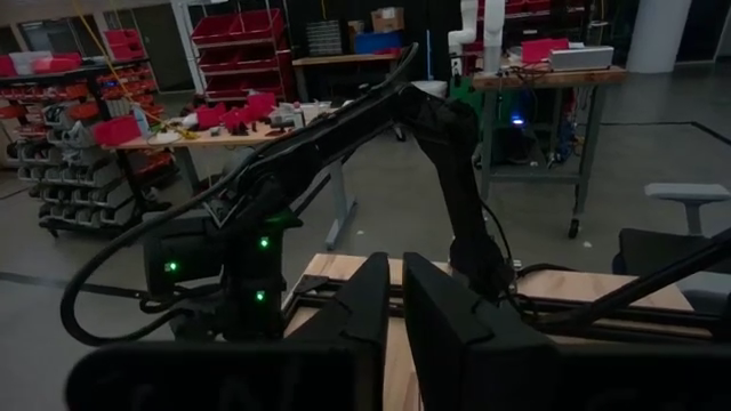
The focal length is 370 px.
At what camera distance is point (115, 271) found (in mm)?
2475

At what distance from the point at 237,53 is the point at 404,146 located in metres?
2.375

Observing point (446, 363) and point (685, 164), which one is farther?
point (685, 164)

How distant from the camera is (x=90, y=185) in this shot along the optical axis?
262.6 cm

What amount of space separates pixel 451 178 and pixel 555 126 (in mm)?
2900

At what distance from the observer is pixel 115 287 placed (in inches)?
91.19

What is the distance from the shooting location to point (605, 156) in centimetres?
341.3

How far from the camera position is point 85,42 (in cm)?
497.2

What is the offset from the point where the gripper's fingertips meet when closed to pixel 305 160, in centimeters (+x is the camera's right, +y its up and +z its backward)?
(-7.3, 6.8, -26.2)

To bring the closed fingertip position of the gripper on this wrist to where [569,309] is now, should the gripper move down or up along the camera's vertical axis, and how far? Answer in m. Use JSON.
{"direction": "down", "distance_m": 0.161}

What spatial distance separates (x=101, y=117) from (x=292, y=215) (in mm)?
2862

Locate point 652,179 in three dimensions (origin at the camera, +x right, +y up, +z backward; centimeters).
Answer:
(228.7, 23.3, -293.7)

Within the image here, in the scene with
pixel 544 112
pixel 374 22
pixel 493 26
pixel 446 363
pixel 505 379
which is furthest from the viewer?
pixel 374 22

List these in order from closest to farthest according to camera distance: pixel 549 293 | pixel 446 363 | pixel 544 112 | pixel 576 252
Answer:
pixel 446 363, pixel 549 293, pixel 576 252, pixel 544 112

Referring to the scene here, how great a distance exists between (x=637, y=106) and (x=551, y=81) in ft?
11.629

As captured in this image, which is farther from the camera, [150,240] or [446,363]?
[150,240]

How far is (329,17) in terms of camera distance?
14.278 ft

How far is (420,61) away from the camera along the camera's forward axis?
430.4cm

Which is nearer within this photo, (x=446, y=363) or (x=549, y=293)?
(x=446, y=363)

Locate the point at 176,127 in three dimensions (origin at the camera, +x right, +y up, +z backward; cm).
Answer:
(-128.4, 54.7, -246.8)

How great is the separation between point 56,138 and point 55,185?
0.490 metres

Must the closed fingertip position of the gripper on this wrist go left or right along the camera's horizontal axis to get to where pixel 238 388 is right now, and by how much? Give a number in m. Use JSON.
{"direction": "left", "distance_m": 0.022}

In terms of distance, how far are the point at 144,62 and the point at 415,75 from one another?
2.811 meters

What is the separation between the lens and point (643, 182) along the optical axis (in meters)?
2.915

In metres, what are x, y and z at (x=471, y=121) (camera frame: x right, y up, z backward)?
(0.131, 0.111, -0.469)

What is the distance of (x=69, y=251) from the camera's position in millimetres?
2773

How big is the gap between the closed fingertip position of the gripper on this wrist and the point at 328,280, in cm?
70.5
